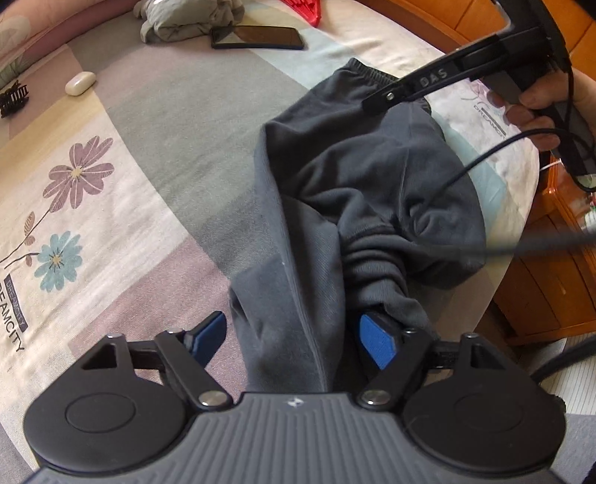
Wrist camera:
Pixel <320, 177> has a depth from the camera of 268mm.
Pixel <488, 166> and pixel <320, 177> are 322mm apart.
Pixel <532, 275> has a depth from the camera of 639mm.
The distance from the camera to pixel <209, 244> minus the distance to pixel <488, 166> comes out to -120mm.
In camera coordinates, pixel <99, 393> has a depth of 52mm.
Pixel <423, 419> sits 50mm from the camera.
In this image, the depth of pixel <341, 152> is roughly 277mm.
